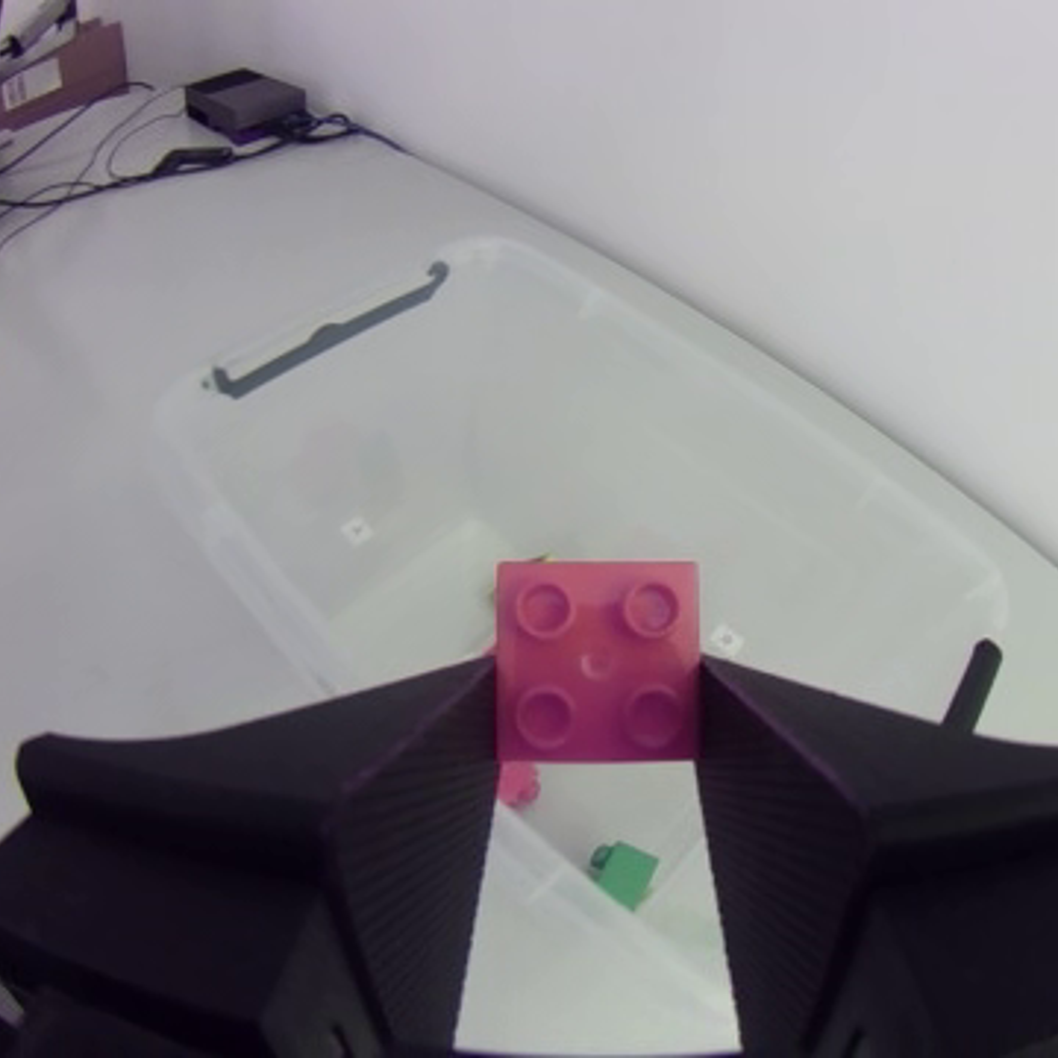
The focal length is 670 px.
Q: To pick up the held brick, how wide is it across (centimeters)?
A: 2.9 cm
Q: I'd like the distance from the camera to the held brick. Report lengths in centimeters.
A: 9.7 cm
